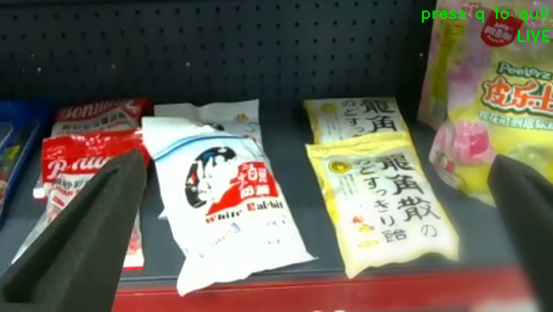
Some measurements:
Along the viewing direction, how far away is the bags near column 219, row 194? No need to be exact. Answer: roughly 0.46 m
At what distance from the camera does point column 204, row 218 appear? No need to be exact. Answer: roughly 0.45 m
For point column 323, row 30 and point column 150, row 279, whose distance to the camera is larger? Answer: point column 323, row 30
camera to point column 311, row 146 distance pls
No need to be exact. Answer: roughly 0.56 m
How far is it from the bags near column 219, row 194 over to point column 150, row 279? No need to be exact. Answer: roughly 0.11 m
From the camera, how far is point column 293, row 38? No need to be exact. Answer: roughly 0.58 m
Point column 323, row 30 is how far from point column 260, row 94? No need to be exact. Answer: roughly 0.12 m
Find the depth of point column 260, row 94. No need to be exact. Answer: roughly 0.63 m
